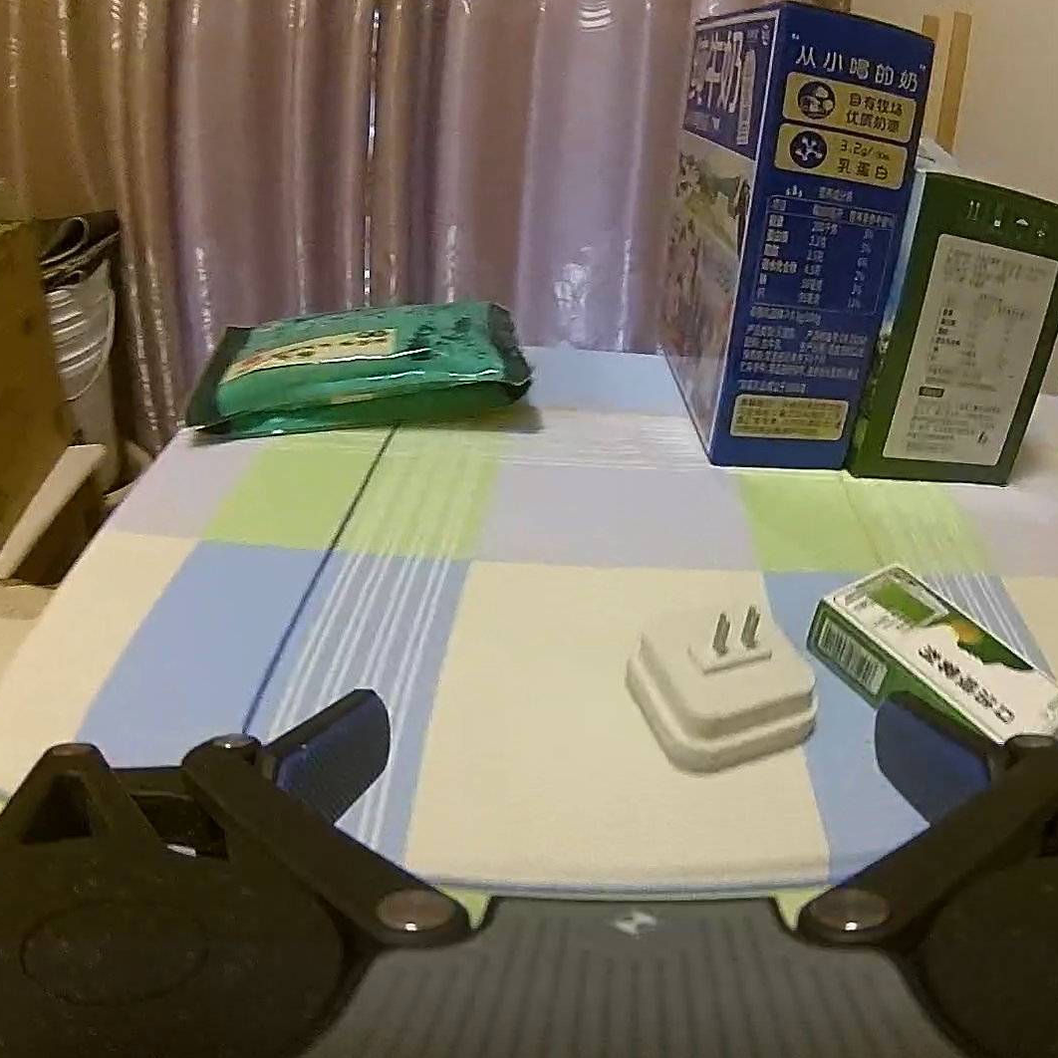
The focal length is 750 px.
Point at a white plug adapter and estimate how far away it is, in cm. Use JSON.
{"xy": [726, 691], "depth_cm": 26.5}
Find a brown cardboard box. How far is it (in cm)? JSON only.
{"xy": [18, 408], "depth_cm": 81.0}
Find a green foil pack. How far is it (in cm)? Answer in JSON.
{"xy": [355, 368], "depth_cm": 42.9}
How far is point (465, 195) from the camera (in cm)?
121.7
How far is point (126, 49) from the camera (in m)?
0.93
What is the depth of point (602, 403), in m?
0.51
